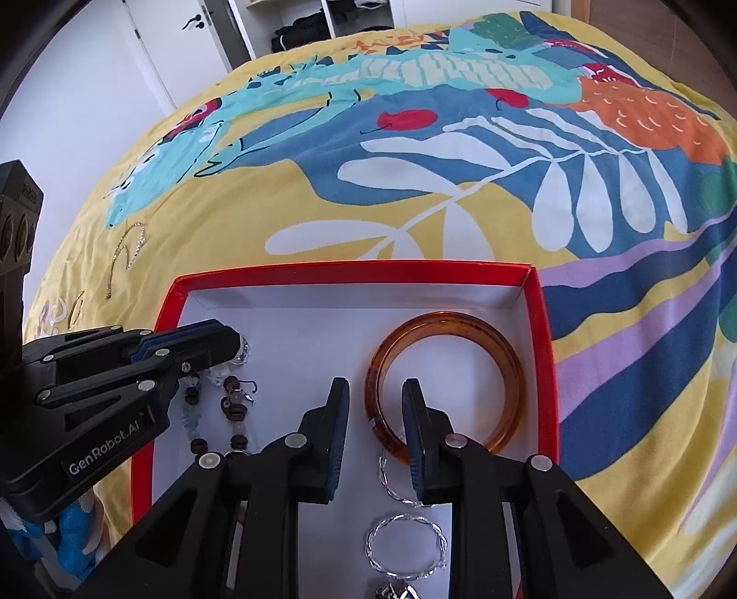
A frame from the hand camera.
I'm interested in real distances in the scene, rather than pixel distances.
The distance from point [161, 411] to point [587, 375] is 0.208 m.
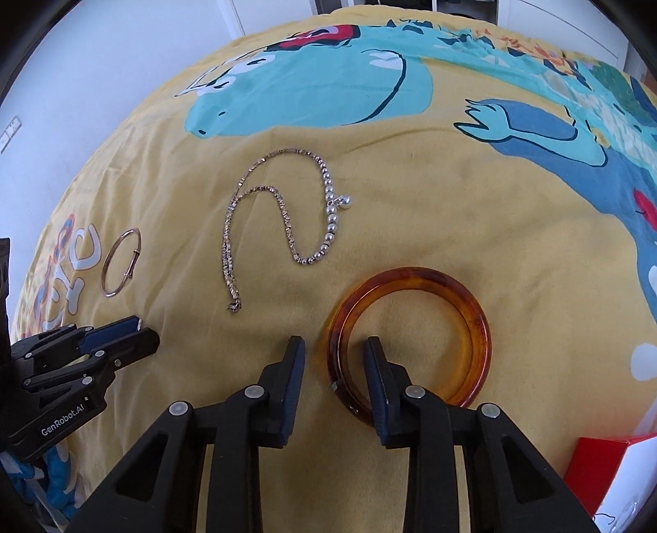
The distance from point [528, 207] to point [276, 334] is 0.159 m.
